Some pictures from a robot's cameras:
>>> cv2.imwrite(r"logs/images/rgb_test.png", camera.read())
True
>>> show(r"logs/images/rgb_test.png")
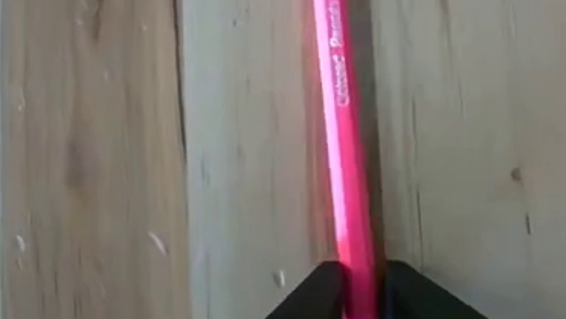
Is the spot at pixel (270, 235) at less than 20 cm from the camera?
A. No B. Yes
B.
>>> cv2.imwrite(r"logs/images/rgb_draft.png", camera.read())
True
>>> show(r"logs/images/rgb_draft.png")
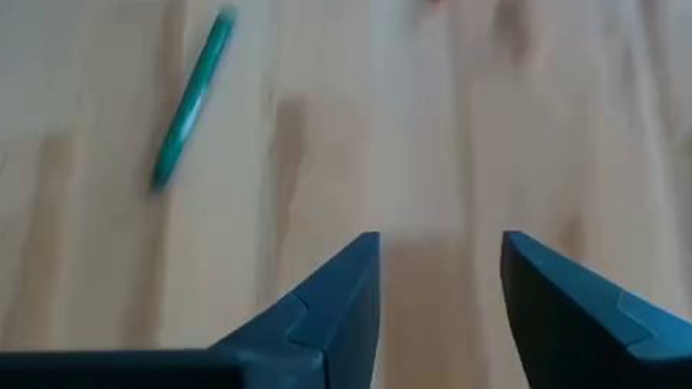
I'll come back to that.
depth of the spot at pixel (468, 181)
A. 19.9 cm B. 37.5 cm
A.
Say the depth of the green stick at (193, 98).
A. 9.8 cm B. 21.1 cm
B.
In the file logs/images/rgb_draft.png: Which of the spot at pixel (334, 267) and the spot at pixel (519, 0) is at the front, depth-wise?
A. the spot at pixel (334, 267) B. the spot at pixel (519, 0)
A.
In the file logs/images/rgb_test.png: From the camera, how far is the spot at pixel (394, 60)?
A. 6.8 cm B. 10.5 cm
B.
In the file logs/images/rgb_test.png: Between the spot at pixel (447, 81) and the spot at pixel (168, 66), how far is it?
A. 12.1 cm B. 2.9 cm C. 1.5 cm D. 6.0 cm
D.
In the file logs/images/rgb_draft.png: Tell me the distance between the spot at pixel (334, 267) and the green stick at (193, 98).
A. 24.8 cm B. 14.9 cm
B.
